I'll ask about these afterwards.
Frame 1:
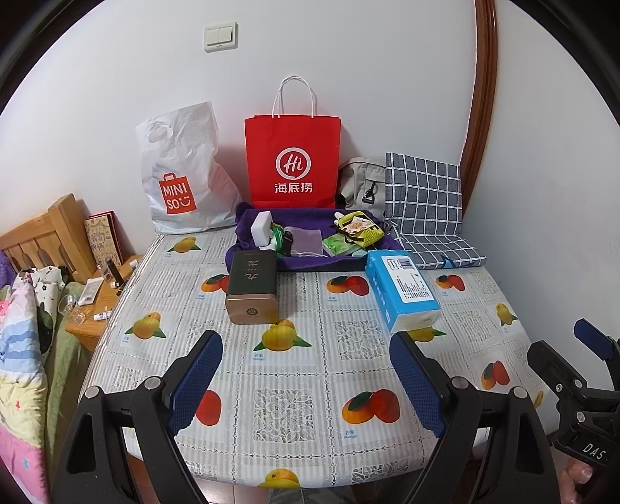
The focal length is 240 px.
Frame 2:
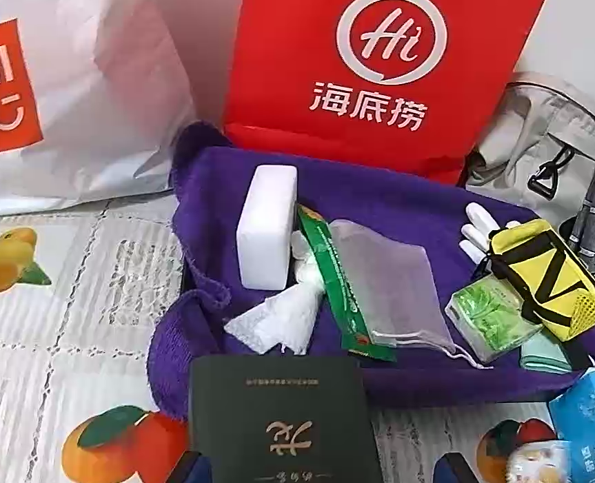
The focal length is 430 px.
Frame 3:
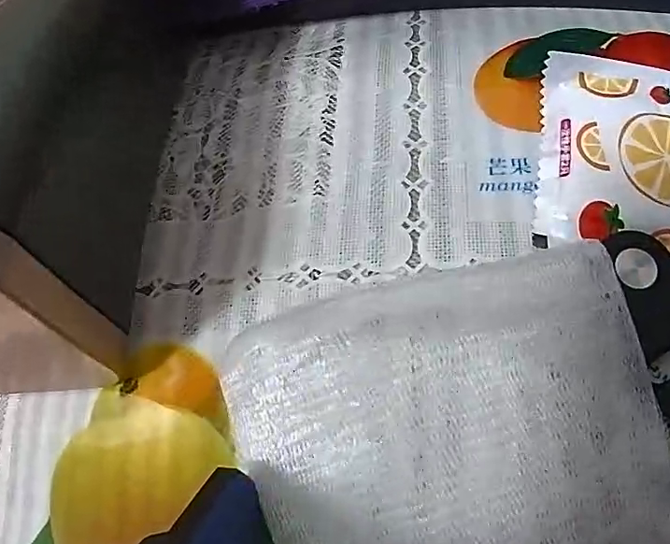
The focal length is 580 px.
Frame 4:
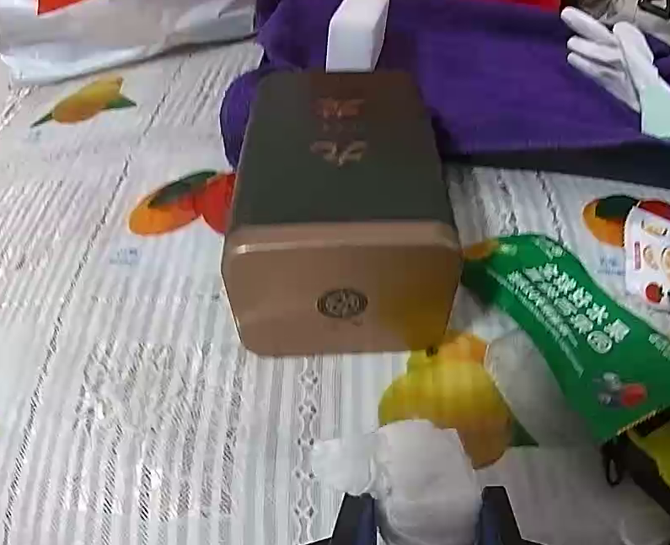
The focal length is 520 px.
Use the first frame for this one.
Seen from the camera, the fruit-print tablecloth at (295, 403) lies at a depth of 11.2 inches.
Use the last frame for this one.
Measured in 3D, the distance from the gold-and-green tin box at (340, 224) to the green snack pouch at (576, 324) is 3.8 inches.
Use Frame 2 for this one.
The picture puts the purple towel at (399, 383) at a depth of 8.4 inches.
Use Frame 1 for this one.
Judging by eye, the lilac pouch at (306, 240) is 21.3 inches from the camera.
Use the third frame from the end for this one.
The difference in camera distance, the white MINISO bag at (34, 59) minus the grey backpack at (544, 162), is -7.4 inches.
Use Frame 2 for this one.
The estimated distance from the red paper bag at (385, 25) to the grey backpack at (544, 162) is 8.7 inches.
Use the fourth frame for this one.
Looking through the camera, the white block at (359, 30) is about 12.0 inches away.
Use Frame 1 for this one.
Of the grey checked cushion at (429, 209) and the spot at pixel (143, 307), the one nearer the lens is the spot at pixel (143, 307).
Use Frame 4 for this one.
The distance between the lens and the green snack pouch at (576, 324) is 7.1 inches.
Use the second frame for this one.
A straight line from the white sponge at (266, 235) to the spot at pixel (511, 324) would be 7.1 inches long.
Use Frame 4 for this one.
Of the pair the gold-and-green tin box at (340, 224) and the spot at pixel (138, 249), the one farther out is the spot at pixel (138, 249).
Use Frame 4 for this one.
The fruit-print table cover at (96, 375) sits 8.0 inches from the camera.
